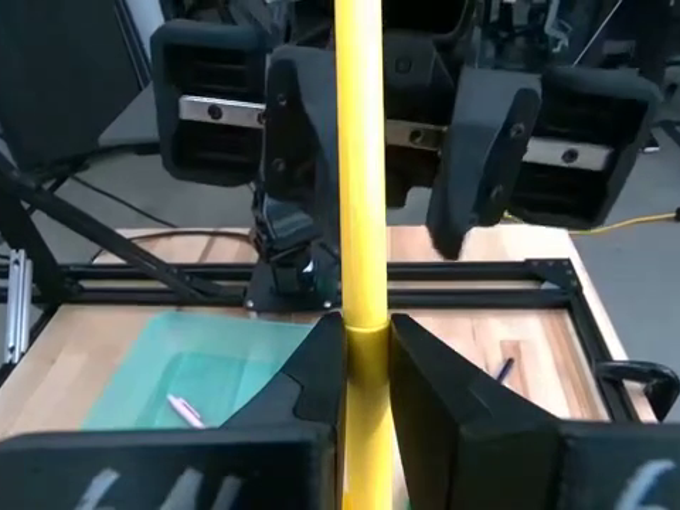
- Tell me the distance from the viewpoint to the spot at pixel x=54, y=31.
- Approximately 103.5 in
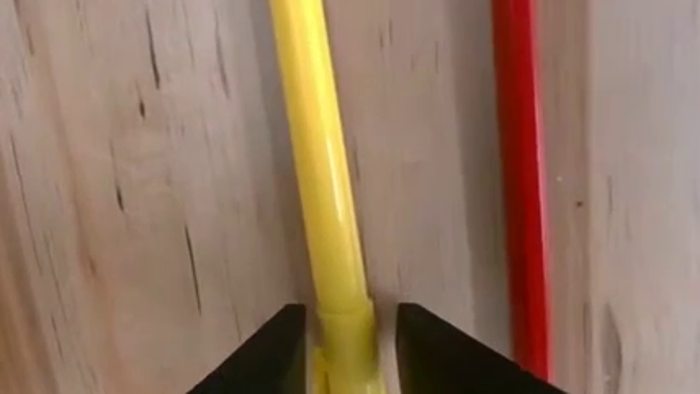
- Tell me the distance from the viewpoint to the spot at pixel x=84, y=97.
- Approximately 4.1 in
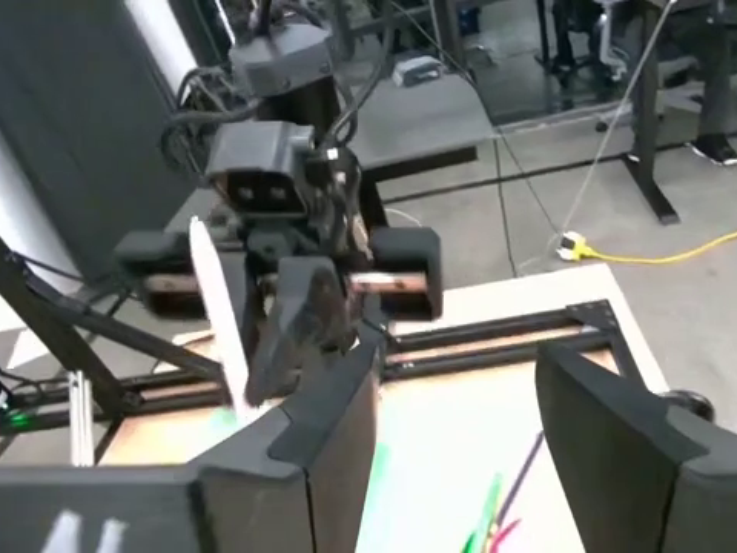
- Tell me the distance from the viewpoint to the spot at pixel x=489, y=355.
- Approximately 26.7 in
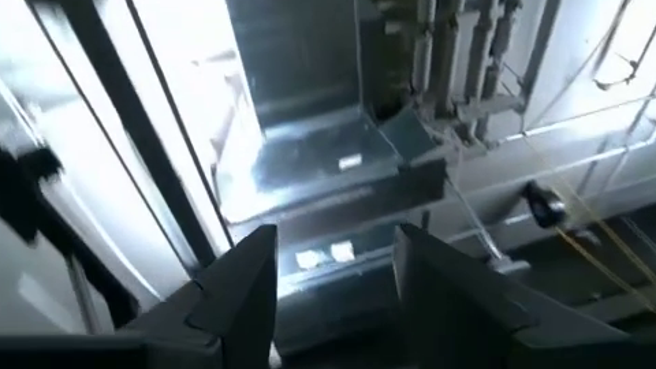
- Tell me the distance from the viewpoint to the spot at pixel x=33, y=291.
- Approximately 90.4 in
